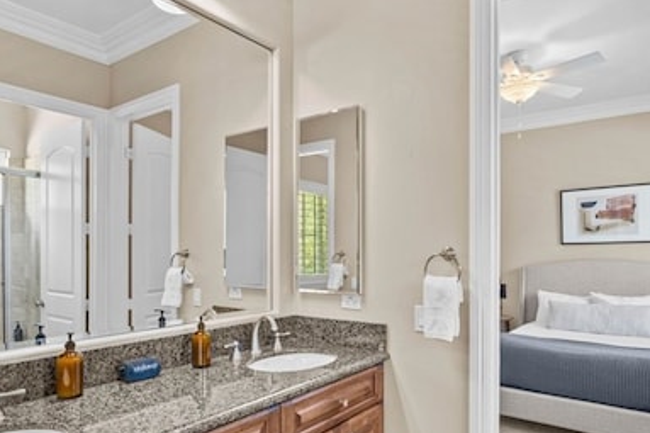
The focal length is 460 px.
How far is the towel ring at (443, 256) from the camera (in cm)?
190.2
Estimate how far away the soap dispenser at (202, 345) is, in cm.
185.7
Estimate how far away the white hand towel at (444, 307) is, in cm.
185.9
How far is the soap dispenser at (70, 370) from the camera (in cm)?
144.6
